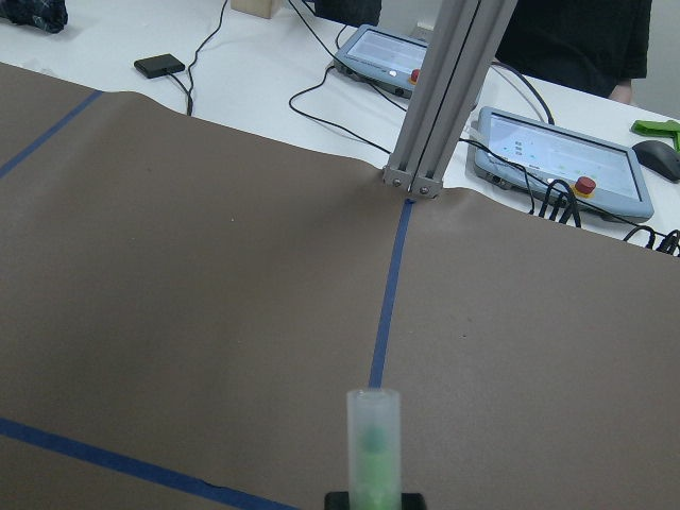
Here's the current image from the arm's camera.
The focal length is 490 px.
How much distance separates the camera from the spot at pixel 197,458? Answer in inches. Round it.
approx. 13 in
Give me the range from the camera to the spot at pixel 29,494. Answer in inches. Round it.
approx. 12 in
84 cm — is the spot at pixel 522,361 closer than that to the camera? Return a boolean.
true
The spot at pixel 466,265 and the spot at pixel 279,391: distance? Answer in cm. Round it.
approx. 24 cm
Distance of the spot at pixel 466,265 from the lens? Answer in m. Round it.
approx. 0.52 m
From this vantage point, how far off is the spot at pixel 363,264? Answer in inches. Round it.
approx. 19 in
